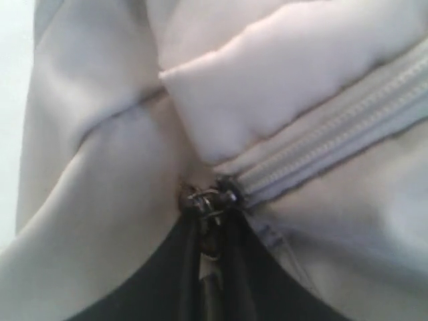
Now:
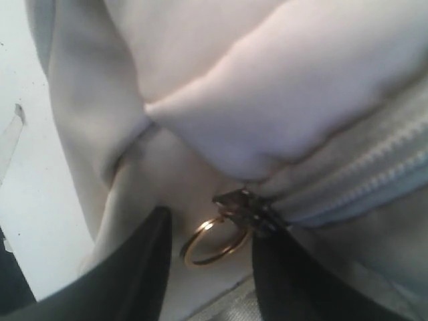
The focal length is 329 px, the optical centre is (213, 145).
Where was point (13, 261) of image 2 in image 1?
out of view
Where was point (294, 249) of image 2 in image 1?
on the gripper
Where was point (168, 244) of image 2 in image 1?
on the gripper
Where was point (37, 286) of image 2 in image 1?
out of view
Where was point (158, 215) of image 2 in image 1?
on the gripper
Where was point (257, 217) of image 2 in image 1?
on the gripper
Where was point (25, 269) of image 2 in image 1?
out of view
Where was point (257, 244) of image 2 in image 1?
on the gripper
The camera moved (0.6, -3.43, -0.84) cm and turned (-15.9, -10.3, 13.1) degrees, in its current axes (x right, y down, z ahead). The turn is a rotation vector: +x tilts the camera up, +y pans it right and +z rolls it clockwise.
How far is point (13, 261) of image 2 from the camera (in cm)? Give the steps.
Same point in image 1: out of view, so can't triangulate
Depth ≈ 26.2 cm
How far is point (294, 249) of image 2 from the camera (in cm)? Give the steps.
Same point in image 1: it moves with the camera, so can't triangulate
Depth ≈ 9.0 cm
